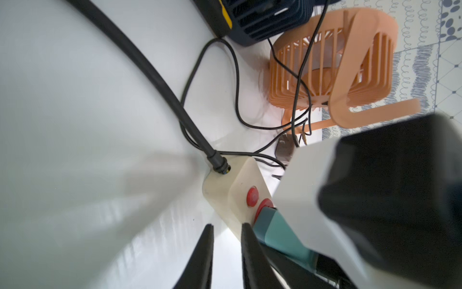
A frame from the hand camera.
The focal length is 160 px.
**How far left or right should I steer the arm to line up with the orange fan? Use mm. Just the number. Positive means left.**
-101

**From the tips of the fingers, how far forward along the approach axis is the orange fan? Use mm. Just the number.**
85

**Vertical offset of the orange fan w.r.t. gripper axis, gripper frame. Use mm. Just the number. Positive means down.**
-75

